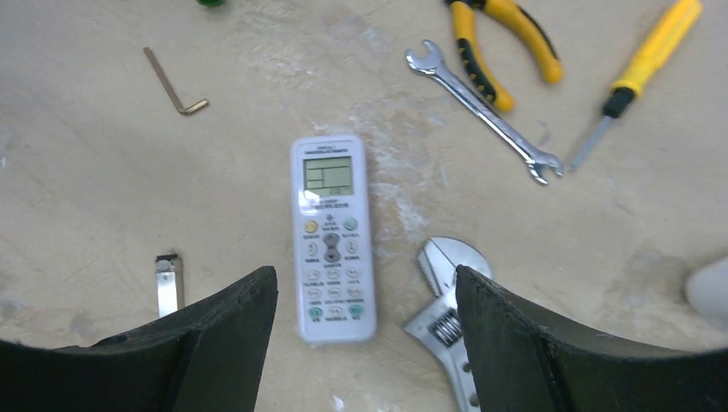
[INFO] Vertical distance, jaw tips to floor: 4.2 inches.
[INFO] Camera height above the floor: 10.1 inches.
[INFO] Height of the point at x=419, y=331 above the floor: 0.7 inches.
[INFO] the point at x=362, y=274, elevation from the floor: 0.8 inches.
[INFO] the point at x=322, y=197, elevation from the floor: 0.8 inches.
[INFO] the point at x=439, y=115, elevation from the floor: 0.0 inches.
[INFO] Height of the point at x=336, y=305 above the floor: 0.8 inches.
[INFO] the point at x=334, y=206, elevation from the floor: 0.8 inches.
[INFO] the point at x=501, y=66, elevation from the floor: 0.0 inches.
